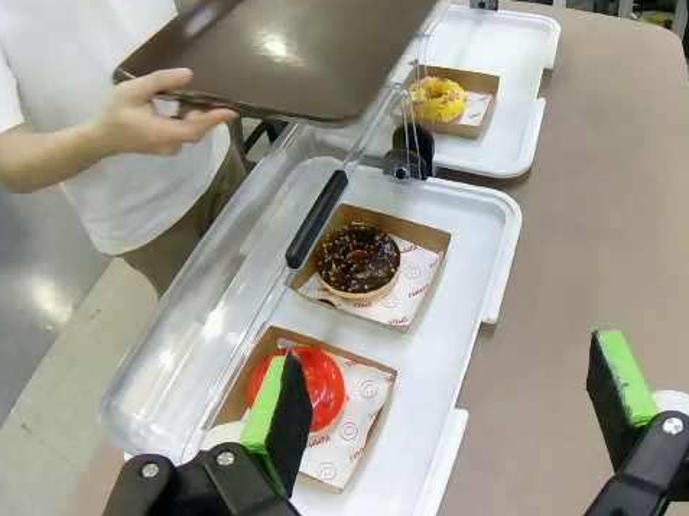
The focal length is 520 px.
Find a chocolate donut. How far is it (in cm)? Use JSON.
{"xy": [358, 259], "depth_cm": 56.2}
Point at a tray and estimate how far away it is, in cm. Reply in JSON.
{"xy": [301, 35], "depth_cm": 53.0}
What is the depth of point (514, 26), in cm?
94.2
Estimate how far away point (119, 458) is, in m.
0.43
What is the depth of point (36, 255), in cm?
179.7
